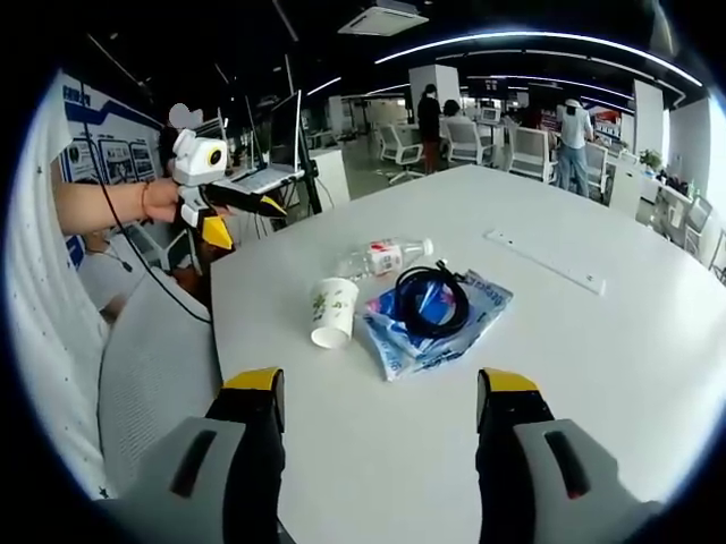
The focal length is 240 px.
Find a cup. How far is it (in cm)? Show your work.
Pixel: (336, 294)
Opposite edges: (328, 348), (337, 277)
Apparent size = sqrt((337 - 328)^2 + (348 - 277)^2) = 72 px
Physical size ≈ 10.0 cm
Depth = focal length * physical size / apparent size = 240 * 10.0 / 72 = 33.3 cm
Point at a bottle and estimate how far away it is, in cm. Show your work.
Pixel: (379, 257)
Opposite edges: (337, 266), (432, 248)
Apparent size = sqrt((432 - 337)^2 + (266 - 248)^2) = 97 px
Physical size ≈ 17.8 cm
Depth = focal length * physical size / apparent size = 240 * 17.8 / 97 = 44.0 cm
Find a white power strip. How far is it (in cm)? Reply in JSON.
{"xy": [525, 249], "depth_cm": 43.9}
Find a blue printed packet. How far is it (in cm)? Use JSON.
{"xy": [406, 354], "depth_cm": 27.5}
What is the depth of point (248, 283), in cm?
46.8
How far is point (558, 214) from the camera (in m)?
0.553
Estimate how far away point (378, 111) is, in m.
4.807
